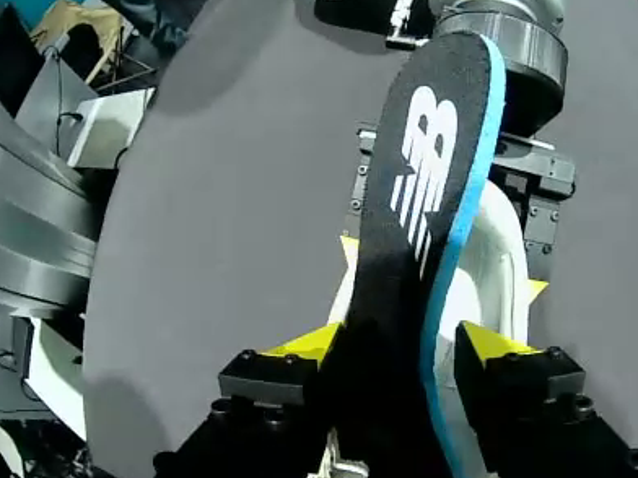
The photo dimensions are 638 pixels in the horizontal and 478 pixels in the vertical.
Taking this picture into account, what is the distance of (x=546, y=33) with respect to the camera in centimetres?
9.7

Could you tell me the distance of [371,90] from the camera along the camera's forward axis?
0.909 feet

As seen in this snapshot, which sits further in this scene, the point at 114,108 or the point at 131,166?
the point at 114,108

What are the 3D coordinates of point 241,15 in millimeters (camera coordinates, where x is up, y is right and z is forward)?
(273, -114, 364)

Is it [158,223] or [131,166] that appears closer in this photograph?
[158,223]

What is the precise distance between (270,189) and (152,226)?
131 millimetres

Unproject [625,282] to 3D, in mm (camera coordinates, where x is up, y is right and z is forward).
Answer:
(-40, 217, 176)

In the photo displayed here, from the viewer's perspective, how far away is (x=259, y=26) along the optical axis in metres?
0.346

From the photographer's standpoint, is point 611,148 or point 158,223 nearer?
point 611,148

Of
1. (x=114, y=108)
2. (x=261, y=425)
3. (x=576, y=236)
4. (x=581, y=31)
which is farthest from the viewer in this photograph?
(x=114, y=108)

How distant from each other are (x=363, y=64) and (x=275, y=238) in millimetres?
176

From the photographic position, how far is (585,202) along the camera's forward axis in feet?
0.655

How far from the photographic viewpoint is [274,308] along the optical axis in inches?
9.91

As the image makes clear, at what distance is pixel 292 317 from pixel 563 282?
0.195 m

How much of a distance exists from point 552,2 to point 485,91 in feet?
0.496

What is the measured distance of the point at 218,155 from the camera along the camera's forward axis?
0.304 meters

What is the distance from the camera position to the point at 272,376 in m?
0.080

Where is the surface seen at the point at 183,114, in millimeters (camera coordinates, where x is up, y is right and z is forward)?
(126, -153, 336)

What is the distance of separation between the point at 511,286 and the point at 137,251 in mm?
315

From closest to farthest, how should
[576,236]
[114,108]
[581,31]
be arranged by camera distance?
[576,236], [581,31], [114,108]

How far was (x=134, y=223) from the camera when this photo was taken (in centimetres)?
31.6

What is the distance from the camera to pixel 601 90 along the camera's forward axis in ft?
0.696

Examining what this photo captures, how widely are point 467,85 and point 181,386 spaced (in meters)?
0.293
